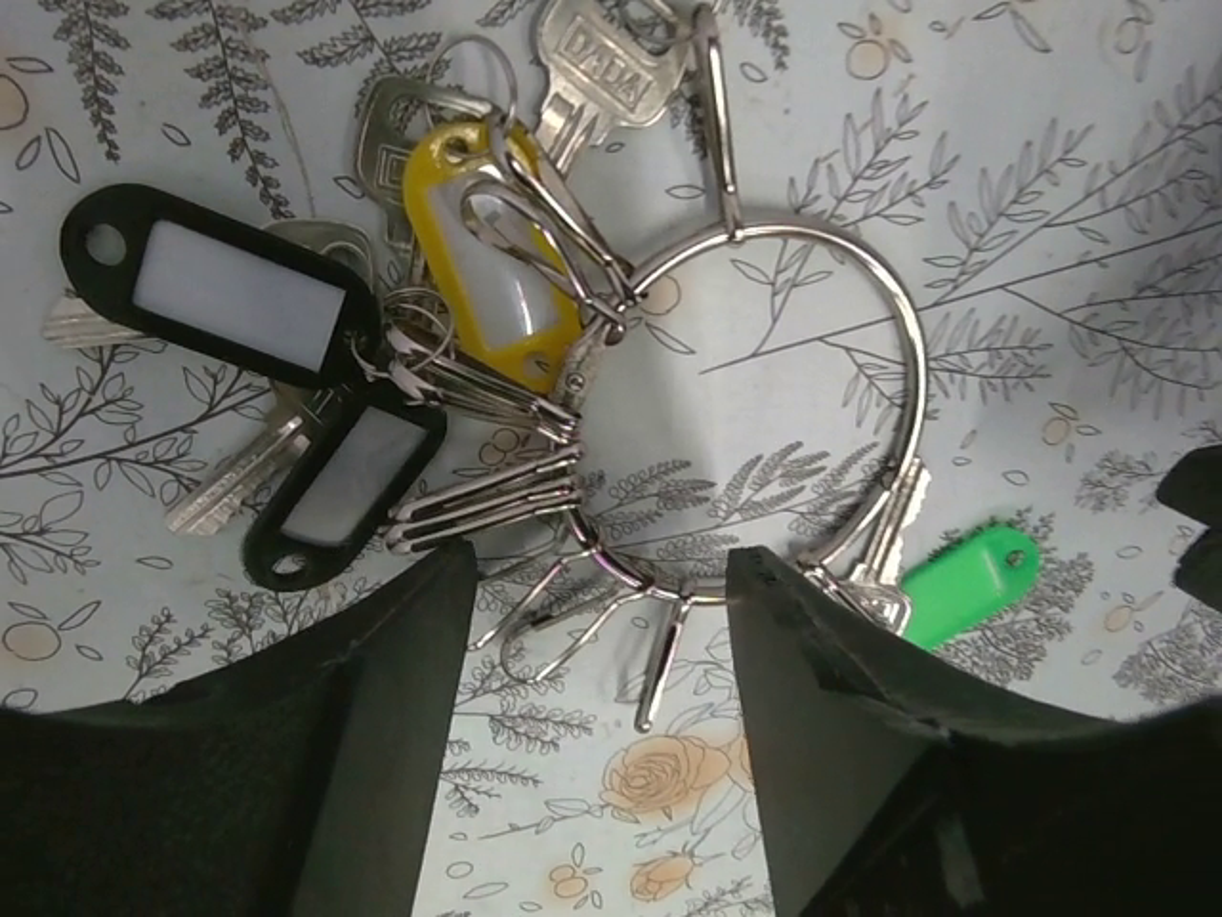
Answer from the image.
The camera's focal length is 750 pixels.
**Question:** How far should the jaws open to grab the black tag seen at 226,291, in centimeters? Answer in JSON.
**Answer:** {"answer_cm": 2.2}

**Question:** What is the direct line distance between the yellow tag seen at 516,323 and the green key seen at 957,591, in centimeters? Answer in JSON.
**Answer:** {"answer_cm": 12.8}

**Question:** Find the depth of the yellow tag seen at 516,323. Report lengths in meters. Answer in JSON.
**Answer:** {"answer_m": 0.135}

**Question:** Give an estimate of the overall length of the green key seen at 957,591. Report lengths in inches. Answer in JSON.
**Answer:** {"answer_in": 1.4}

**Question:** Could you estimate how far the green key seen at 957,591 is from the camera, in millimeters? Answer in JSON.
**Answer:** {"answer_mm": 185}

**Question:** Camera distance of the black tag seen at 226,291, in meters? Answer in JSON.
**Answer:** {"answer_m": 0.122}

